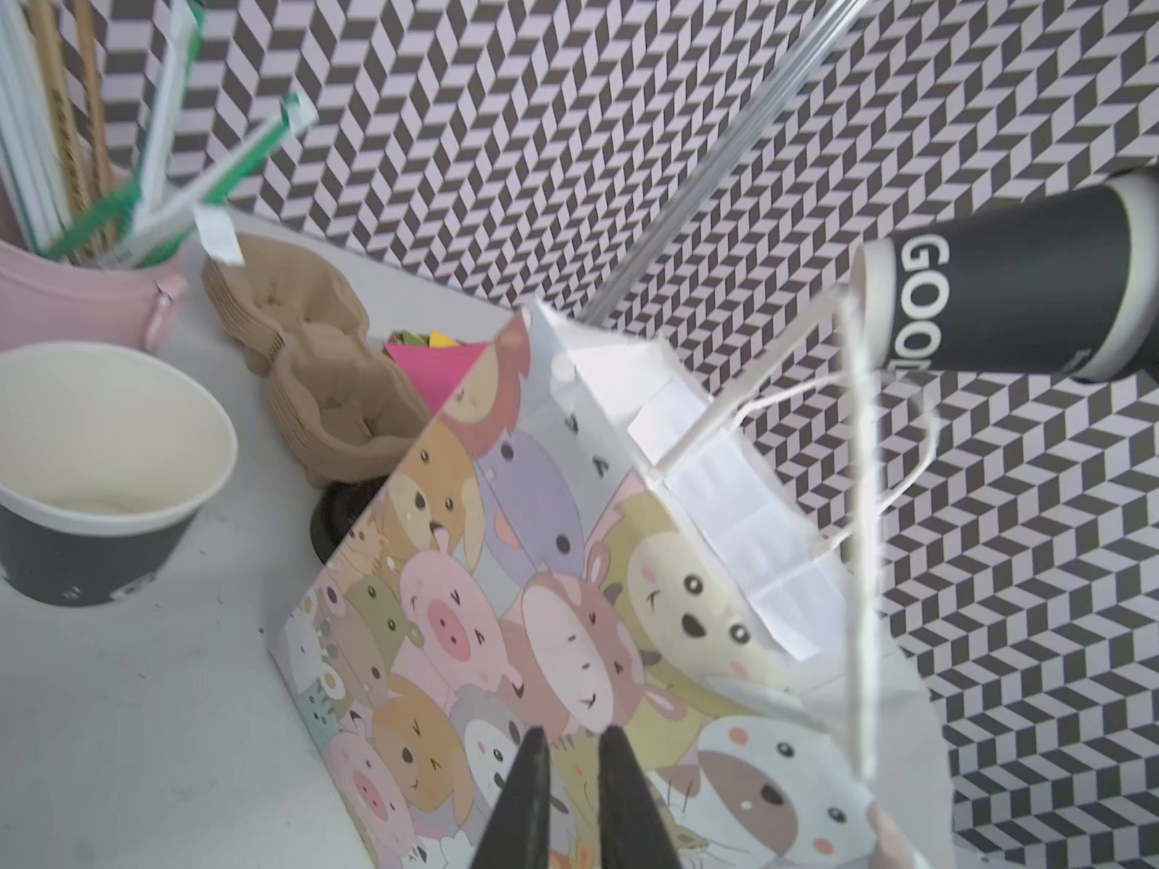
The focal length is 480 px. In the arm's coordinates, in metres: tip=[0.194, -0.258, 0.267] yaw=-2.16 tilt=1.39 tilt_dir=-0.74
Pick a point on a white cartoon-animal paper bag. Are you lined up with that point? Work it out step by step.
White cartoon-animal paper bag: at (494, 602)
Where the gripper would land, going straight down: below the picture
Offset right in the picture ~ 0.013 m
Offset up in the picture ~ 0.070 m
Picture right, in the arm's axes = (cos(yaw), sin(yaw)) = (cos(-2.16), sin(-2.16)) = (-0.556, -0.831)
Picture up, in the arm's axes = (-sin(yaw), cos(yaw)) = (0.831, -0.556)
Move = offset right * picture right + offset up * picture up = 0.013 * (-0.556, -0.831) + 0.070 * (0.831, -0.556) = (0.051, -0.050) m
Target = tip + move = (0.194, -0.258) + (0.051, -0.050) = (0.245, -0.308) m
Length of the move = sqrt(0.051**2 + (-0.050)**2) = 0.071 m
Lined up (within 0.02 m)? 0.071 >= 0.02, so no
